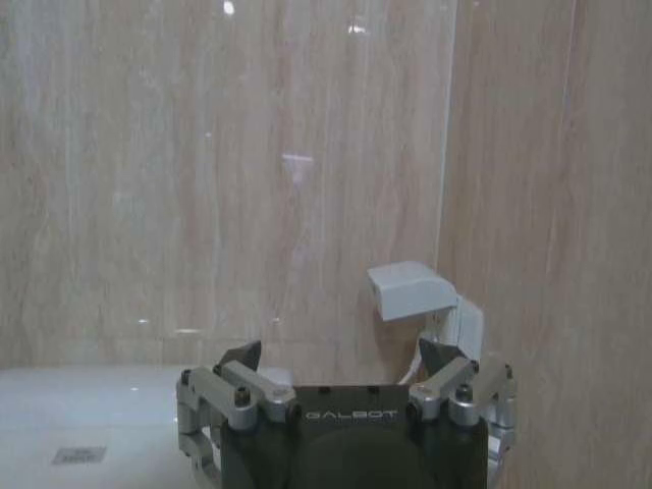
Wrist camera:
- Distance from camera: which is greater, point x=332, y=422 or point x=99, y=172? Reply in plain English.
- Looks like point x=99, y=172.
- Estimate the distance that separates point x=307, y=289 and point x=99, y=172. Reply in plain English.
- That's roughly 35.3 centimetres.
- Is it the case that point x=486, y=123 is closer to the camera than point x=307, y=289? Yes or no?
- yes
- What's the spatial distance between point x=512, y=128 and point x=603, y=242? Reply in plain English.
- Roughly 17.0 centimetres in a straight line.
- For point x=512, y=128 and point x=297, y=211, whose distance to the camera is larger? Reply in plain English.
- Point x=297, y=211 is the more distant one.
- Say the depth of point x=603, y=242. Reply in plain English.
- The depth is 30.5 centimetres.
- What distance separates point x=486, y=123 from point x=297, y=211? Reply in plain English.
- Close to 30.6 centimetres.
